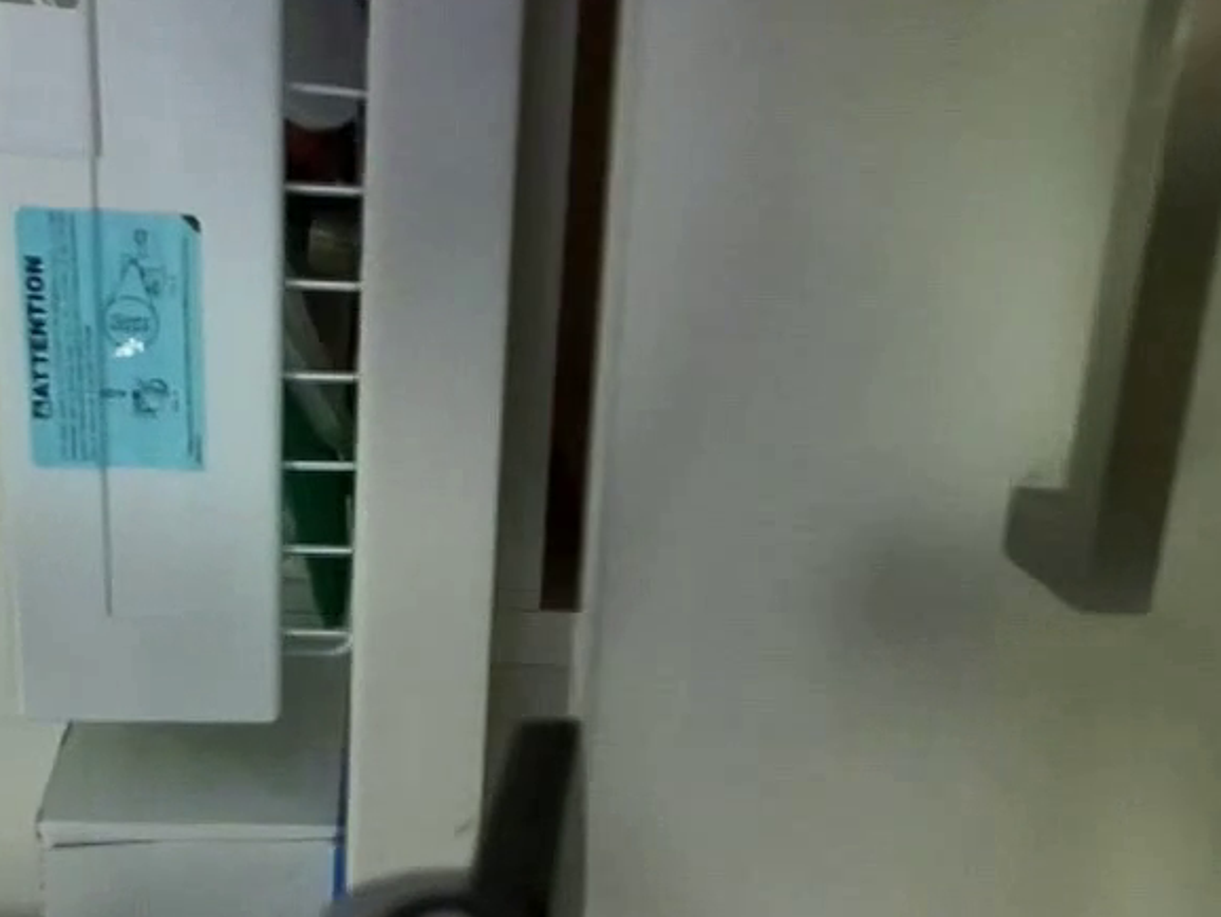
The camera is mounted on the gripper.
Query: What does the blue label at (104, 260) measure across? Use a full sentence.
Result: The blue label at (104, 260) is roughly 6.1 cm across.
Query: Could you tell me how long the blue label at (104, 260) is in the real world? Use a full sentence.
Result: The maximum extent of the blue label at (104, 260) is roughly 9.1 cm.
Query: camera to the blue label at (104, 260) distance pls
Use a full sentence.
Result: The depth of the blue label at (104, 260) is 55.0 cm.
